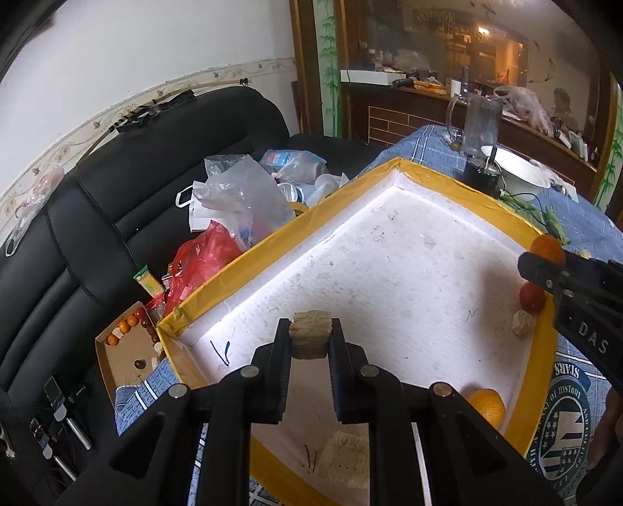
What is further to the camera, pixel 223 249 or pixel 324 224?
pixel 223 249

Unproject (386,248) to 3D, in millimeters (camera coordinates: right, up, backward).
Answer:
(73, 14, -220)

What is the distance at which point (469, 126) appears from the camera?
0.347 meters

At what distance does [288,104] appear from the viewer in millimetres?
1218

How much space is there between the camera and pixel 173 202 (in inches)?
26.77

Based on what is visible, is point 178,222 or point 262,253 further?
point 178,222

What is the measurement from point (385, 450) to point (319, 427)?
10.0 cm

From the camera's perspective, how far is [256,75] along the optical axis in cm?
97.2

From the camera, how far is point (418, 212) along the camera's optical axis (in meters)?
0.257

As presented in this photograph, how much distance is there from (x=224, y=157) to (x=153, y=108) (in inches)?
18.80

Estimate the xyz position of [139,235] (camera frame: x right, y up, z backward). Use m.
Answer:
(-0.526, 0.086, -0.609)

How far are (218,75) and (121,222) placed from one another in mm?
815

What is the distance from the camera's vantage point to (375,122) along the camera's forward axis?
2.984 ft

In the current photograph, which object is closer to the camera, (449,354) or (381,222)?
(449,354)

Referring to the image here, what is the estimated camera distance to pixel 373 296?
187mm

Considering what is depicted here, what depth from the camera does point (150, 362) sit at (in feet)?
1.504

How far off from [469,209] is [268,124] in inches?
37.62
